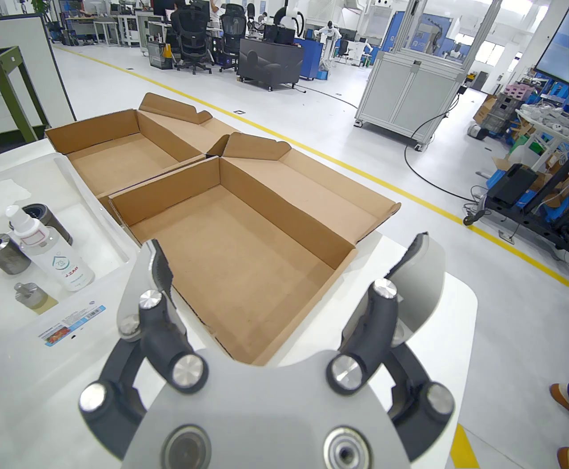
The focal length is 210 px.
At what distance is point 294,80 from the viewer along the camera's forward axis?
3.957m

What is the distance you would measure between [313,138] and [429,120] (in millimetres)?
1425

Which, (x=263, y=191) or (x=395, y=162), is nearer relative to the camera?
(x=263, y=191)

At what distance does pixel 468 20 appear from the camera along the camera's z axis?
214.9 cm

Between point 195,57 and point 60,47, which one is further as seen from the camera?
point 60,47

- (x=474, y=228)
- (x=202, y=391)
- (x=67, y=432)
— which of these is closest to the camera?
(x=202, y=391)

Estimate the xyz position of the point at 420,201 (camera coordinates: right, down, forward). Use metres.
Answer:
(1.202, -0.203, 1.763)

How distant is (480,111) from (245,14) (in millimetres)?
5156

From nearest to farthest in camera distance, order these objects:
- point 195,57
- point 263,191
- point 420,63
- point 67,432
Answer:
point 67,432 → point 263,191 → point 420,63 → point 195,57

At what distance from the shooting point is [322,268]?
0.364 m

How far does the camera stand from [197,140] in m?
0.518

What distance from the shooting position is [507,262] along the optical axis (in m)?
1.387

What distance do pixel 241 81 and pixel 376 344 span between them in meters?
4.826

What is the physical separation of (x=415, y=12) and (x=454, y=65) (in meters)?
0.723

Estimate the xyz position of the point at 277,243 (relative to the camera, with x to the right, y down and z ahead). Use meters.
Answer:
(-0.003, 0.033, 0.388)

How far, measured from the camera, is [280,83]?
368.2 centimetres

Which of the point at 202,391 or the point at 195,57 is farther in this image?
the point at 195,57

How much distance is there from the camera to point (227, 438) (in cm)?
4.6

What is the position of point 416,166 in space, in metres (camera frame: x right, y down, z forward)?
(1.505, -0.640, 2.266)

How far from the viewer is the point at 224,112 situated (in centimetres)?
255.6

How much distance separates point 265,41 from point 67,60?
3948 millimetres

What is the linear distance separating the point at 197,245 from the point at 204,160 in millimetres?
174

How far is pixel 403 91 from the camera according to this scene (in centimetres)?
244.0
